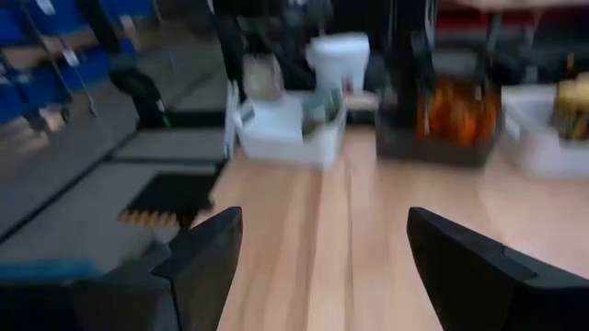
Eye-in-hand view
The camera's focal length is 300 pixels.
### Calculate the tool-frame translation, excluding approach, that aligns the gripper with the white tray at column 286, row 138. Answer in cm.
It's 2.8cm to the left and 8.1cm down.

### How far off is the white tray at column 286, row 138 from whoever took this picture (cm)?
Somewhere near 52.2cm.

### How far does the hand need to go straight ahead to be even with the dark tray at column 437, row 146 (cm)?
36.9cm more.

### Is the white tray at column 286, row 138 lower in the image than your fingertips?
No.

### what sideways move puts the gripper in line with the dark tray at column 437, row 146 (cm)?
Maybe 21.8cm to the right.

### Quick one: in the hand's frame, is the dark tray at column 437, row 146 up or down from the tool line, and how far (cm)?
It's 8.3cm down.

